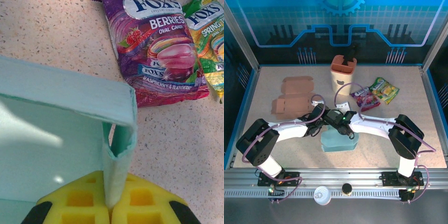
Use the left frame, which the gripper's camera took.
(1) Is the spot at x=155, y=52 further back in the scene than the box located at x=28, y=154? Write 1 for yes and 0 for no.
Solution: 1
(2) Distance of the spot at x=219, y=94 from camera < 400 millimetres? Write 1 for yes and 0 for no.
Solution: 1
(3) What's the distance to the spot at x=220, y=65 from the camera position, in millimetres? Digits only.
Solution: 285
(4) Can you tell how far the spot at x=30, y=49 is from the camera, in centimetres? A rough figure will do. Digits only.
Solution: 18
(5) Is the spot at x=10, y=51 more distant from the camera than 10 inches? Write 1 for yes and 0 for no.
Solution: 0
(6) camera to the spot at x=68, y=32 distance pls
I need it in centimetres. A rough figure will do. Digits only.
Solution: 20
